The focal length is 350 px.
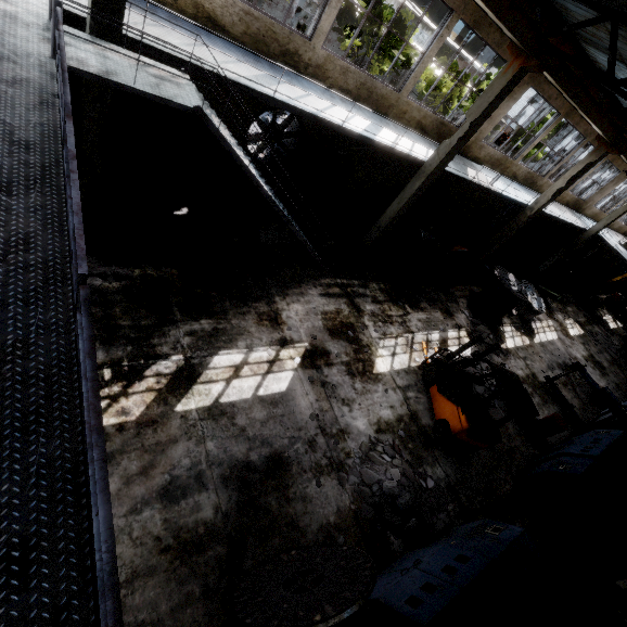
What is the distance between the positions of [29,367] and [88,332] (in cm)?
75

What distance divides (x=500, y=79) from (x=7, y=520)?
13.5 metres

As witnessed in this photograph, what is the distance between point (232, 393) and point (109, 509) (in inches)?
240

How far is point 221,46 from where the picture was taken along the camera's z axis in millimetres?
8574

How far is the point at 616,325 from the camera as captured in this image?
29.0 m

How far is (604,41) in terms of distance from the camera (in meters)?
11.8

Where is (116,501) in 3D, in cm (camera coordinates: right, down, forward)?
(-311, 296, 548)

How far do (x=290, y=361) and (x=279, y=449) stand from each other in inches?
89.5

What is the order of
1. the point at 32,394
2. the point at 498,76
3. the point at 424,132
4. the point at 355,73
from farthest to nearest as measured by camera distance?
1. the point at 424,132
2. the point at 355,73
3. the point at 498,76
4. the point at 32,394

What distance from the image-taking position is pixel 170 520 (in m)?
5.70

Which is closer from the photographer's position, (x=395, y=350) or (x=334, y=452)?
(x=334, y=452)

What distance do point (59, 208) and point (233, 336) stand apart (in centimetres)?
551

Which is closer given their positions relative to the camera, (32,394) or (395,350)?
(32,394)

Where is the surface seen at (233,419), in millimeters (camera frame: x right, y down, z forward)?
(-1676, 2209, 7277)

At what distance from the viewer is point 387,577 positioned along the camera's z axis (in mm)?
6431

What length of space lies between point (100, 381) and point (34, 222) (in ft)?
13.7

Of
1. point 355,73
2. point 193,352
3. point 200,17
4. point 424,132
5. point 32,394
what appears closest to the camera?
point 32,394

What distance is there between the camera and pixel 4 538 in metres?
1.87

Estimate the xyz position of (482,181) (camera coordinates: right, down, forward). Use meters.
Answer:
(7.06, -5.54, 14.58)

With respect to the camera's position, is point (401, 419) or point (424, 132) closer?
point (401, 419)

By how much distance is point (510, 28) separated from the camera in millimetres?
8556

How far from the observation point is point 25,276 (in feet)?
8.98

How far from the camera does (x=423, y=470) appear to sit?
9.11 metres
